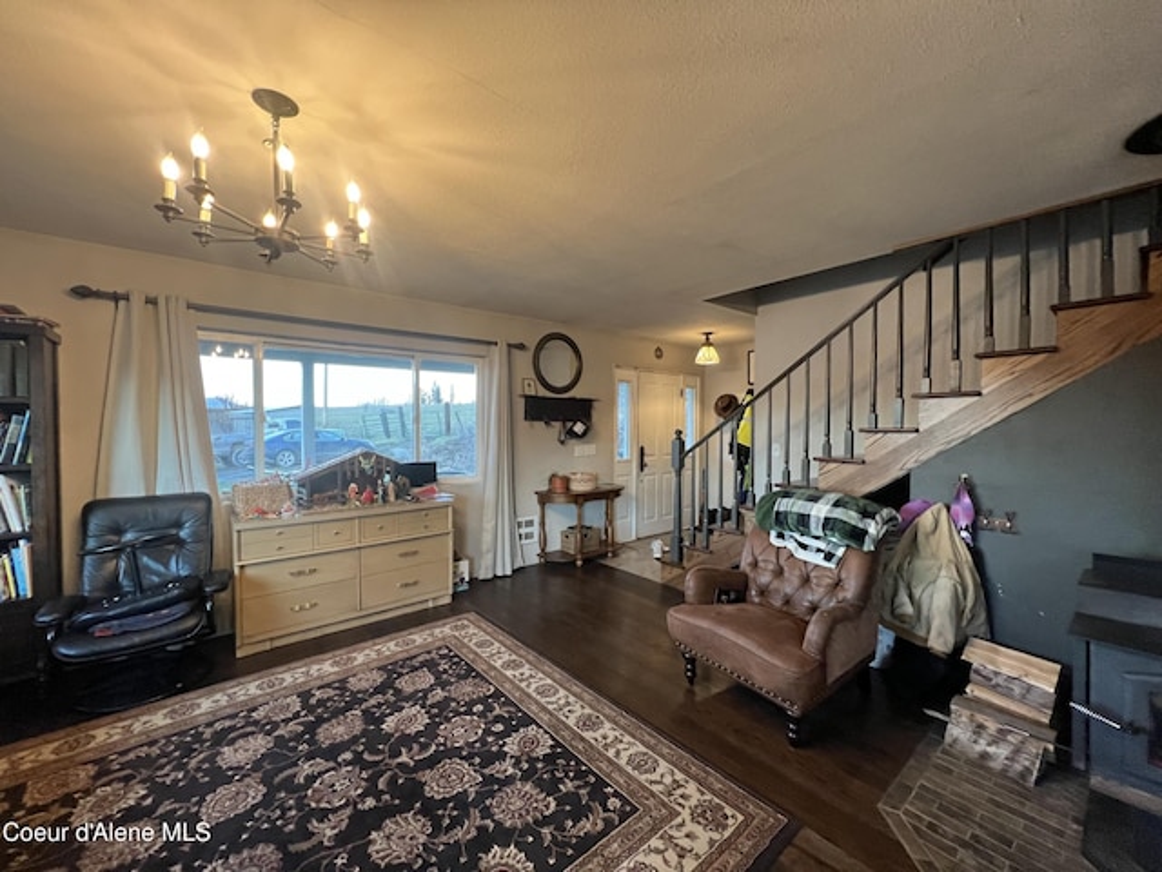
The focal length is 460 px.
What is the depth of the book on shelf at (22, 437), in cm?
250.0
